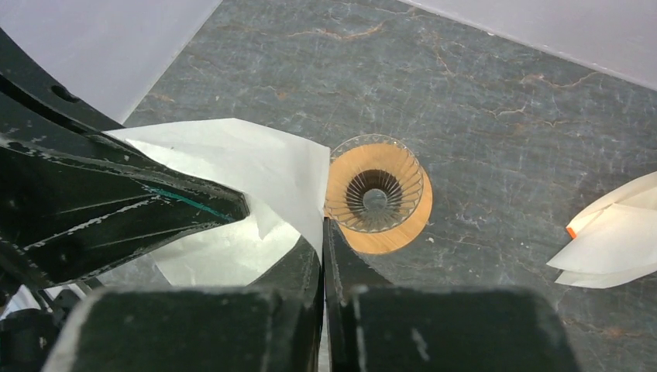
Input: What distance is the point at (46, 53) from the camera at? In mm, please. Return JSON.
Output: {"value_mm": 552}
Input: Order the point at (101, 50) and the point at (533, 67) by distance to the camera: which is closest? Return JSON.
Output: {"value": "point at (533, 67)"}
Input: Determine the distance from the point at (101, 50) to the point at (46, 53). In mm, please. Return JSON.
Output: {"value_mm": 86}
Input: Nearer to camera: the point at (409, 186), or the point at (453, 169)? Return JSON.
Output: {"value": "point at (409, 186)"}
Input: Depth of the point at (204, 171) from the viewer? In mm, please. Return JSON.
Output: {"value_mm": 132}
Input: Looking at this photo, what's the depth of the point at (626, 101)? In mm, please. Return JSON.
Output: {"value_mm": 474}
